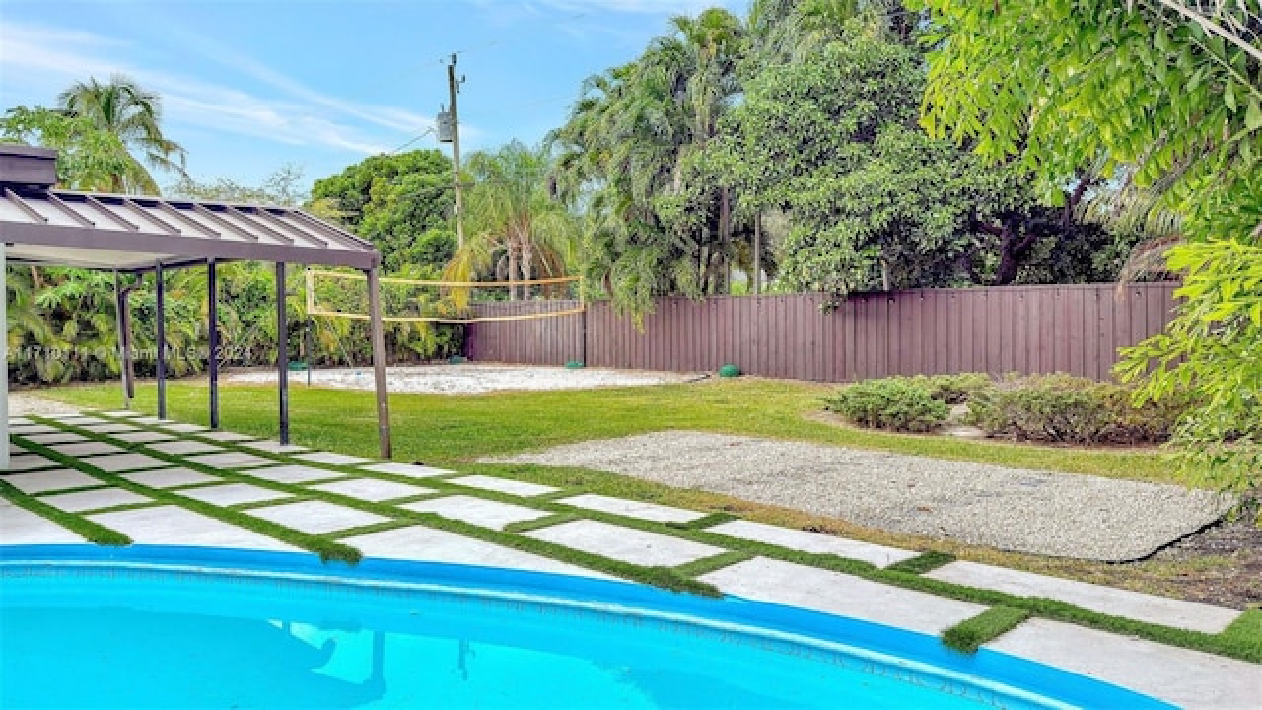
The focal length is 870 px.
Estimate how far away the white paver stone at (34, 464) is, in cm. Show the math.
Opposite edges: (1, 470), (60, 464)
Actual size ≈ 41.4 cm
Size in pixels = √((60 − 1)² + (470 − 464)²) = 59 px
Distance = focal length × actual size ÷ size in pixels = 870 × 41.4 ÷ 59 = 610.5 cm
